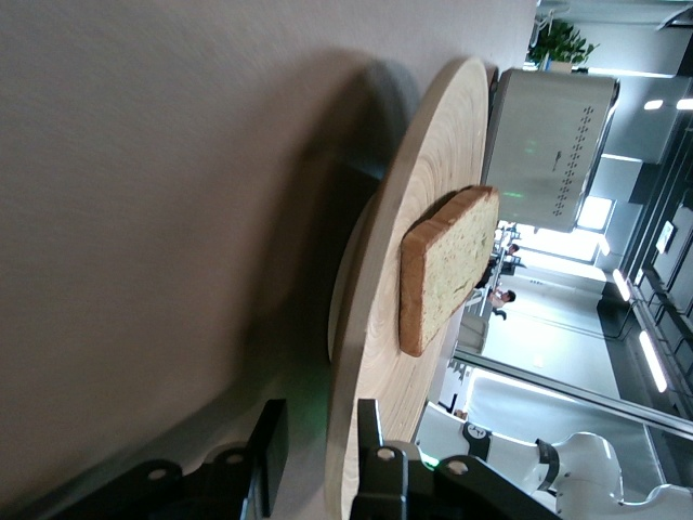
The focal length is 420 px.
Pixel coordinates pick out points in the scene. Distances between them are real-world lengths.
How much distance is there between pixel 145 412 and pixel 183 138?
0.077 metres

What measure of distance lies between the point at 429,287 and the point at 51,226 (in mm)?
171

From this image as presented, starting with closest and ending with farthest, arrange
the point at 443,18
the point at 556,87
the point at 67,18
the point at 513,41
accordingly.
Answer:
the point at 67,18, the point at 443,18, the point at 556,87, the point at 513,41

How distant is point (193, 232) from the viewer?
0.119 m

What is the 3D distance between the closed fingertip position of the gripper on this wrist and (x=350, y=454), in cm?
1.6

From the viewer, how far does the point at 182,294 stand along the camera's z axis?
12.1 cm

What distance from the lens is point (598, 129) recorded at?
0.606 m

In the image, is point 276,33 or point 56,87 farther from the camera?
point 276,33

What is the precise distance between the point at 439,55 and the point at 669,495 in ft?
2.844

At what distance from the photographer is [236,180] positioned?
131mm

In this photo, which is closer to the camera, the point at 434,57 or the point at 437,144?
the point at 437,144

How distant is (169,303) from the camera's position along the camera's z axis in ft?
0.384

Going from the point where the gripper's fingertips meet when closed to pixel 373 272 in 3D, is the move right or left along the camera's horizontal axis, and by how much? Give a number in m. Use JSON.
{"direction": "right", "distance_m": 0.019}

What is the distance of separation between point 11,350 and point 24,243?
0.069ft

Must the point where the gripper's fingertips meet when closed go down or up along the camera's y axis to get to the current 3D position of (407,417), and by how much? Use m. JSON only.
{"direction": "down", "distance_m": 0.067}

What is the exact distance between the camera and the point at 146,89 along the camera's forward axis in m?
0.093

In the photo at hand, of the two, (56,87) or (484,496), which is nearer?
(56,87)

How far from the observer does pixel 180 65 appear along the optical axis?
0.329ft

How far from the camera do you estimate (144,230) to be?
0.102 m

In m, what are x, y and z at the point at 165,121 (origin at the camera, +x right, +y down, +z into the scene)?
(-0.044, -0.034, 0.100)

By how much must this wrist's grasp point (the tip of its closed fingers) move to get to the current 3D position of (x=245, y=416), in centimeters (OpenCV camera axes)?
(-3.3, 0.1, 1.0)

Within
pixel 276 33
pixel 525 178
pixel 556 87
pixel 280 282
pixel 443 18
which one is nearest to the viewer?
pixel 276 33

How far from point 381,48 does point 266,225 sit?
12.2cm

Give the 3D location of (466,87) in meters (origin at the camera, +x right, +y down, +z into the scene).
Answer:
(0.061, -0.093, 0.219)

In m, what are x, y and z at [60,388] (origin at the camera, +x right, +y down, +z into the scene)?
(-0.064, 0.027, 0.091)

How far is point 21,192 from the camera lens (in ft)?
0.245

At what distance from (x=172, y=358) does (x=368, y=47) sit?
0.537 feet
